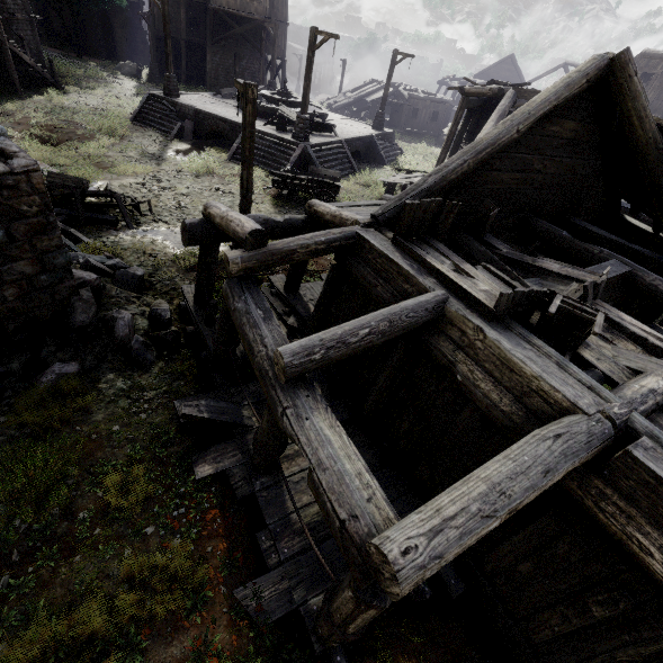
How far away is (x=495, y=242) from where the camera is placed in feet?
22.8

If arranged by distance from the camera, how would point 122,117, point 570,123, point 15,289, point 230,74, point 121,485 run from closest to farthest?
1. point 121,485
2. point 15,289
3. point 570,123
4. point 122,117
5. point 230,74

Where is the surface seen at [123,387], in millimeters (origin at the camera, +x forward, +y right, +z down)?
(6705, -3932, 1057)

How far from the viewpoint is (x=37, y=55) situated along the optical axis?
2483 centimetres

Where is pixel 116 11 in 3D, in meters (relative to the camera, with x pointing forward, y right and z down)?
(36.35, -22.35, -33.18)

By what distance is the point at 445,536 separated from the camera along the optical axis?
2.78 metres

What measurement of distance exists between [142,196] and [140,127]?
429 inches

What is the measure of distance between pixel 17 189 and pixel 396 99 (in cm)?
3929

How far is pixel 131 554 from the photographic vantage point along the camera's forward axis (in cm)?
432

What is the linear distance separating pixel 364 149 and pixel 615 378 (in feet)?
76.9

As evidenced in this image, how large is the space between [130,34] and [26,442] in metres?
53.3

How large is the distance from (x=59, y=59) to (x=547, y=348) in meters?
45.1

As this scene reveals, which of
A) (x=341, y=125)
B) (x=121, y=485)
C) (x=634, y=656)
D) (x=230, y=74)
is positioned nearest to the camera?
(x=634, y=656)

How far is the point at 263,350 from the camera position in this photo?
188 inches

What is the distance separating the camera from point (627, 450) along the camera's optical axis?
10.8 ft

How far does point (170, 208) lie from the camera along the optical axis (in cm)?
1336

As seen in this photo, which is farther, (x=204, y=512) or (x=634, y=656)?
(x=204, y=512)

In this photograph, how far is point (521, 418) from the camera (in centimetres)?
404

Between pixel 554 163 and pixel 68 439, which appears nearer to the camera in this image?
pixel 68 439

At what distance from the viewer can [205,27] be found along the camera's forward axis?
33.4 meters

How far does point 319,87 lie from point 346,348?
8650 centimetres

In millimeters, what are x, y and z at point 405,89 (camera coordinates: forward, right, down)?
(36219, 7448, -24458)

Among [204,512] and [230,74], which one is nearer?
[204,512]
